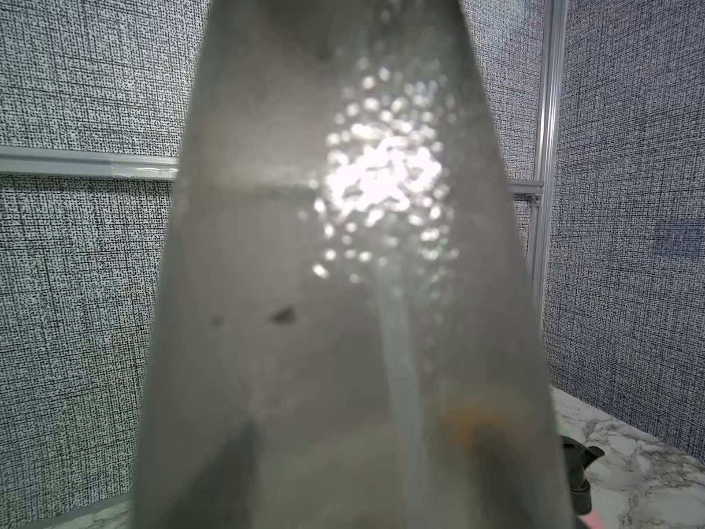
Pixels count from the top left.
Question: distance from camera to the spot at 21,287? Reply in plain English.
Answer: It's roughly 40.5 cm from the lens.

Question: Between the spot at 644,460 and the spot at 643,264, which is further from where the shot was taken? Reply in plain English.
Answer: The spot at 643,264 is the more distant one.

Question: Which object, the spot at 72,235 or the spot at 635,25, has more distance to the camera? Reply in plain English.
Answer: The spot at 635,25, it's more distant.

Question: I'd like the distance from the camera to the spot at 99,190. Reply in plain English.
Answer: 42.8 cm, roughly.

